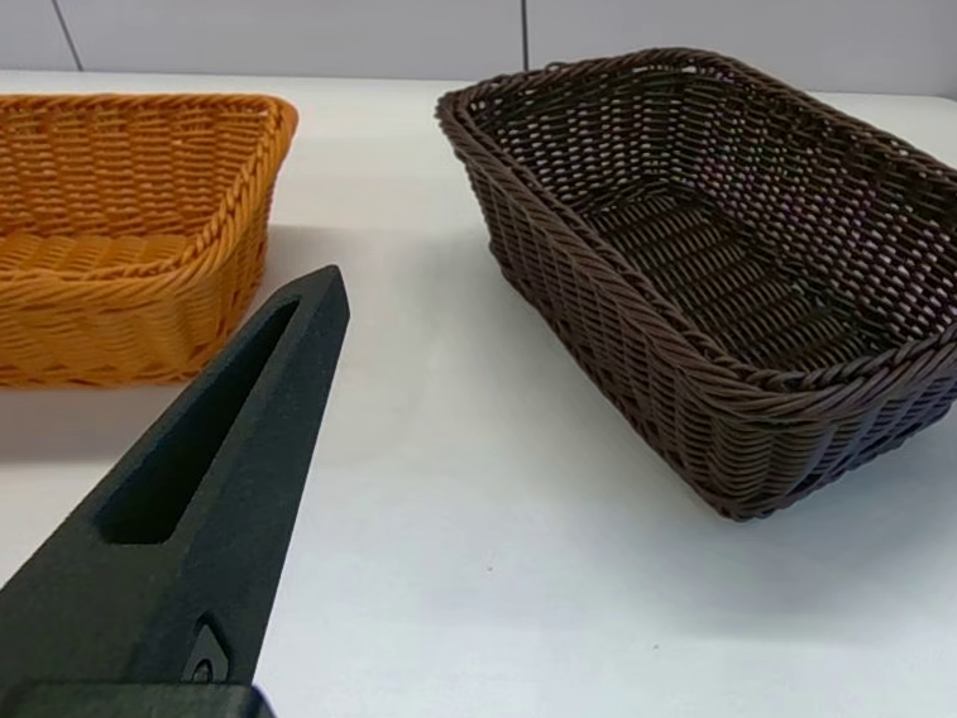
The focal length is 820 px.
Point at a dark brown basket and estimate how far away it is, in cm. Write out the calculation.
Pixel: (741, 249)
Opposite edges: (577, 359), (850, 116)
Apparent size = √((850 - 577)² + (359 - 116)²) = 365 px
Actual size ≈ 19.0 cm
Distance from the camera = focal length × actual size / apparent size = 820 × 19.0 / 365 = 42.7 cm
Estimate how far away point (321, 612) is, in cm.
29.9
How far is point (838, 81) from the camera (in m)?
0.649
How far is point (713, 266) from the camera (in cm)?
45.7
